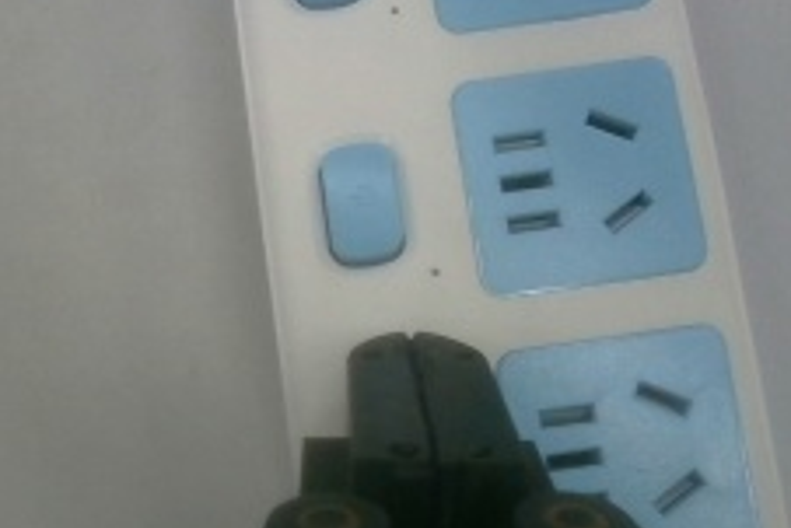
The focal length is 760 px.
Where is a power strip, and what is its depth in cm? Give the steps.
Location: (495, 215)
Opposite edges: (277, 313), (732, 255)
Apparent span = √((732 − 277)² + (313 − 255)²) = 459 px
True span ≈ 6.9 cm
Depth = focal length × true span / apparent span = 760 × 6.9 / 459 = 11.4 cm
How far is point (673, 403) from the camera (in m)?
0.111
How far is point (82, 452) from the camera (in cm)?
14.1
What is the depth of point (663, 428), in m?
0.110
